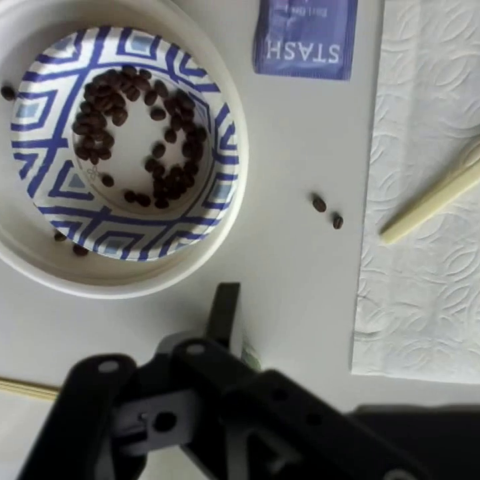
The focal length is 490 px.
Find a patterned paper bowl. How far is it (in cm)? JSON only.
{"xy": [127, 231], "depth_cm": 35.4}
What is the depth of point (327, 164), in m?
0.348
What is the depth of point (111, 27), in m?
0.299
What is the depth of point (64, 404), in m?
0.096
